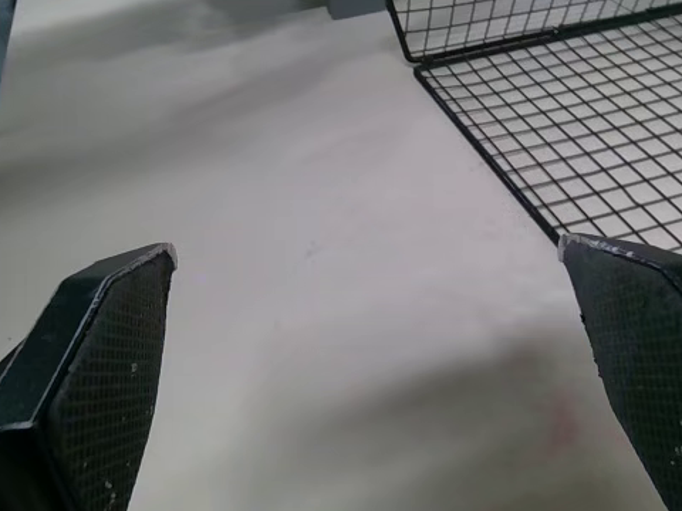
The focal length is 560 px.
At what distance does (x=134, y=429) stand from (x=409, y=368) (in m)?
0.119

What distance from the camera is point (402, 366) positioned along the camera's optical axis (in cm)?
18.5

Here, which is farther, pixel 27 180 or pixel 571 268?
pixel 27 180

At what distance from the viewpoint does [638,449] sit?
84mm

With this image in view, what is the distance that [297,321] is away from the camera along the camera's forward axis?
0.655 feet

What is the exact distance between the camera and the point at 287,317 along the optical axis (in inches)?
7.94

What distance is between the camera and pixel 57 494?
6.1cm

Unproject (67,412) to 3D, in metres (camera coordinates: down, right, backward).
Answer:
(0.018, -0.031, -0.061)

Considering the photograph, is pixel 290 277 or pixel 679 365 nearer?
pixel 679 365

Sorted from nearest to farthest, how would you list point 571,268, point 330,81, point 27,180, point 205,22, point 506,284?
1. point 571,268
2. point 506,284
3. point 27,180
4. point 330,81
5. point 205,22

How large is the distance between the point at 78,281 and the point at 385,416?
0.385 ft

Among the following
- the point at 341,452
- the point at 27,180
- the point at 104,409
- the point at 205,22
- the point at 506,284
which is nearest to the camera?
the point at 104,409

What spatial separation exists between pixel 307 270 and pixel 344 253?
17 mm

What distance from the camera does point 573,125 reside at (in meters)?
0.279

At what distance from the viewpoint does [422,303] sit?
0.205 metres

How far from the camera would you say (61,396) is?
0.198 feet

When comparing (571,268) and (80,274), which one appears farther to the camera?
(571,268)

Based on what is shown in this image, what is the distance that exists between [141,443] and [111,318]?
20mm

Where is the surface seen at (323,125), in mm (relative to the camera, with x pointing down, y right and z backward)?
(-68, -9, -290)

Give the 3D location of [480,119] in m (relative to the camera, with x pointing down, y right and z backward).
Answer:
(-0.069, 0.071, -0.286)

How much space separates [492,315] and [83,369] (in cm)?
15.9

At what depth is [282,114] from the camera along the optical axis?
301 millimetres

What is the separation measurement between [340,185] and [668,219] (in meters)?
0.136
